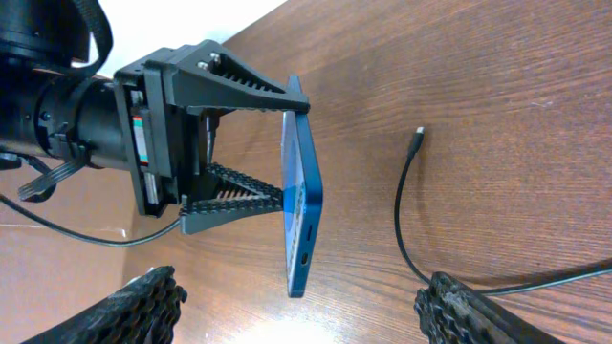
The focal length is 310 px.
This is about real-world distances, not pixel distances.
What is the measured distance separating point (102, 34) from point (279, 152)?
27.2 centimetres

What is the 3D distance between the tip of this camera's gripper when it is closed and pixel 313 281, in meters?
0.28

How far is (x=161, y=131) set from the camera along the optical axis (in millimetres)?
172

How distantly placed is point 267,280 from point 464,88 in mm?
325

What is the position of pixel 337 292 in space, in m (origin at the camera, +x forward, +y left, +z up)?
(0.332, -0.036, -0.131)

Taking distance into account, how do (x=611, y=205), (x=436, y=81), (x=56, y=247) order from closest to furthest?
(x=611, y=205)
(x=436, y=81)
(x=56, y=247)

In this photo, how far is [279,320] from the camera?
38.6cm

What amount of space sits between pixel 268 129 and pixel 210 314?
1.021 ft

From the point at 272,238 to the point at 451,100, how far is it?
10.88 inches

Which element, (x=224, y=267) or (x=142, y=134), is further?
(x=224, y=267)

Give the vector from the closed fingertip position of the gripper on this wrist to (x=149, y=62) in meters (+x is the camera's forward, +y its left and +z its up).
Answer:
(0.060, 0.077, 0.089)

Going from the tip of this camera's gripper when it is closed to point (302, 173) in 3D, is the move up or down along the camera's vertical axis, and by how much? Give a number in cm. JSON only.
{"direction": "up", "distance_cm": 3.4}

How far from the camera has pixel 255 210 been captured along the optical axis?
0.23m

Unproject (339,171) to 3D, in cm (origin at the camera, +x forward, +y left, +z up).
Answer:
(36.2, -4.3, -0.1)

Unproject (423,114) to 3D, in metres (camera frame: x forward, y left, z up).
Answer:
(0.300, -0.116, 0.055)

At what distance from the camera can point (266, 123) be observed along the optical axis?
486 mm

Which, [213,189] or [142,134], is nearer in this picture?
[142,134]

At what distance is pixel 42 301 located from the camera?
0.73m

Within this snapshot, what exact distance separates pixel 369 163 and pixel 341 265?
0.11m

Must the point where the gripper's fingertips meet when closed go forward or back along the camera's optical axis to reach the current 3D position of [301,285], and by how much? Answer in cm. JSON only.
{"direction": "forward", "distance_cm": 5.7}

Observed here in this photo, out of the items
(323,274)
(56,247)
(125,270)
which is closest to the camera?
(323,274)

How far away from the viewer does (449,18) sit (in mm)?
298

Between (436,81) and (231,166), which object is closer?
(436,81)

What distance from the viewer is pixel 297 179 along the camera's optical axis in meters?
0.15

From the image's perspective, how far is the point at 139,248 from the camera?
2.568ft

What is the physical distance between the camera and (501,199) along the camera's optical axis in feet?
0.79

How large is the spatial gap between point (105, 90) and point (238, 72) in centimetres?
8.2
